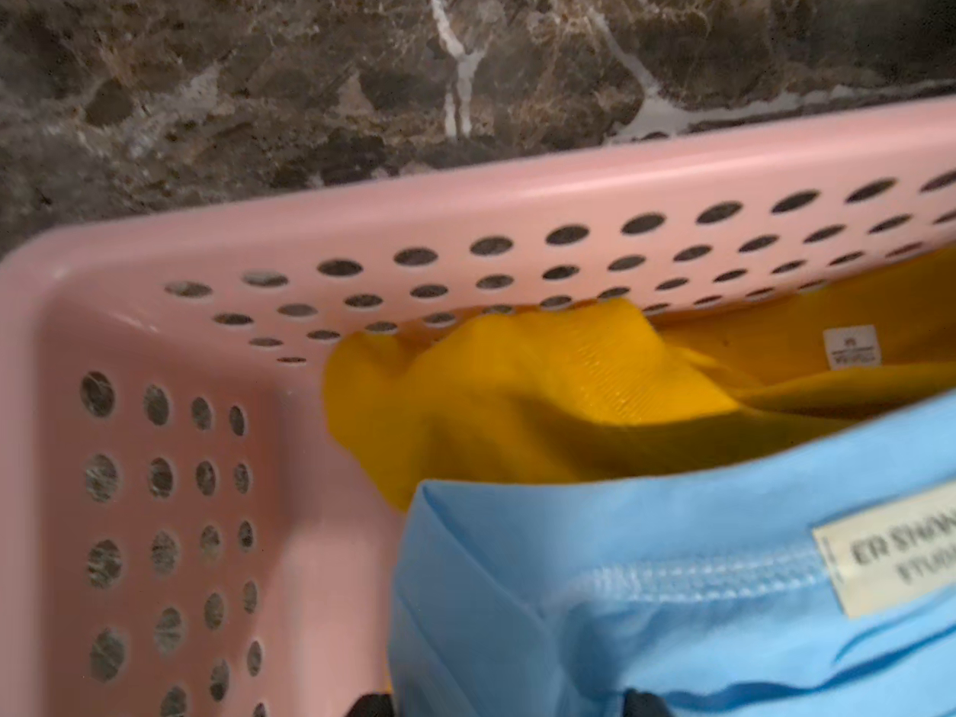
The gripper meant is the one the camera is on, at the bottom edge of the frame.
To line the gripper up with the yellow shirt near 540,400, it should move 7 mm to the right and 39 mm up.
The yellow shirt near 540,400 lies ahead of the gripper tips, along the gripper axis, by 47 mm.
